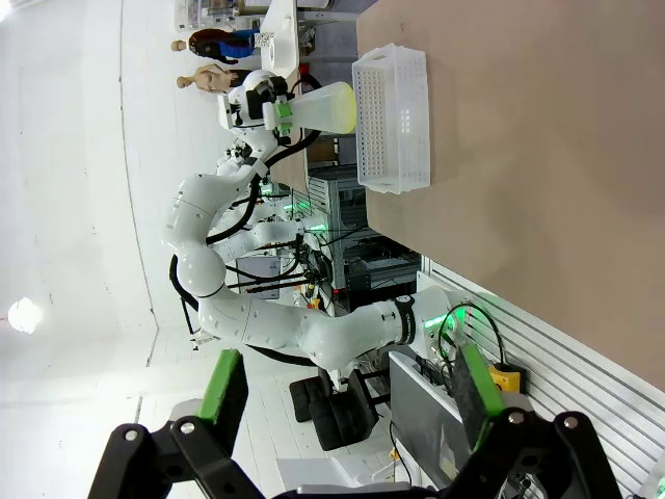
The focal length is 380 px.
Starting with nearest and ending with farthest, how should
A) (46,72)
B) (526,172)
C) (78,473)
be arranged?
(526,172)
(78,473)
(46,72)

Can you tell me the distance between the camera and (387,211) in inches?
36.61

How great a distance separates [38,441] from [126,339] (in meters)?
1.737

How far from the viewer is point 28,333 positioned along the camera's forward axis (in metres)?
3.472

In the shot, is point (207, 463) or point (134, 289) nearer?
point (207, 463)

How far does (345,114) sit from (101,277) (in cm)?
395.6

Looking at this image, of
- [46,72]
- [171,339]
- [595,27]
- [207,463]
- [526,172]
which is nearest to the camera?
[207,463]

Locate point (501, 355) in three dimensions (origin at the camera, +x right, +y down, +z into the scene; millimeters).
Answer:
(367, 220, 758)

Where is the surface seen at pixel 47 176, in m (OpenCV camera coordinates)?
(-3.040, -0.833, 3.105)

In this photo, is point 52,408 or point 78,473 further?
point 52,408

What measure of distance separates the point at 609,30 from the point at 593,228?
237mm

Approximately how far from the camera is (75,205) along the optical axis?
330.7 centimetres

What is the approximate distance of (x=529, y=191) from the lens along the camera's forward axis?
47.4cm

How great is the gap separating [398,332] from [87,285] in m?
3.987

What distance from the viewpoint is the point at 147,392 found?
3220mm

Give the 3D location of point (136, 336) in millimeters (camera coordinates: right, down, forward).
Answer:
(-2362, 967, 4003)

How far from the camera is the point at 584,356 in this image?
54.5cm

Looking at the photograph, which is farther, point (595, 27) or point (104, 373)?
point (104, 373)

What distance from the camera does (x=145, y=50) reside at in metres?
3.049

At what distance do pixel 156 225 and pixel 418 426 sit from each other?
3.483 metres

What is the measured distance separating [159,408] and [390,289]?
239.2 cm

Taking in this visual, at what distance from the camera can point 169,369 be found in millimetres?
3566

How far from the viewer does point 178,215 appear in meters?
0.726
